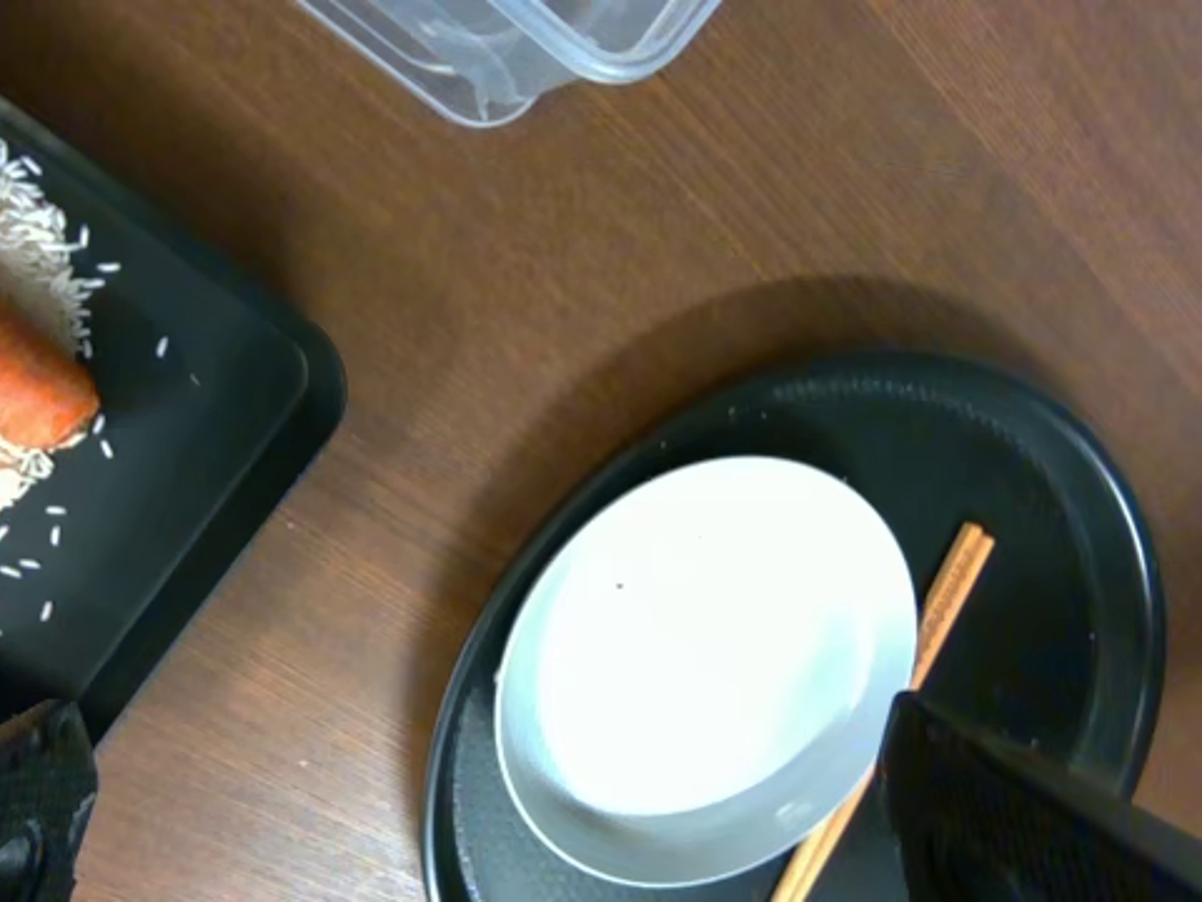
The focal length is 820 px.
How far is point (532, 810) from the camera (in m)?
0.324
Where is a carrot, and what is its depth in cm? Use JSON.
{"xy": [16, 377], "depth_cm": 22.7}
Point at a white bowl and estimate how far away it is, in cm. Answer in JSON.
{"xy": [709, 652], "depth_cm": 34.3}
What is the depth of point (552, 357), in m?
0.304
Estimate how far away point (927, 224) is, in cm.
33.2
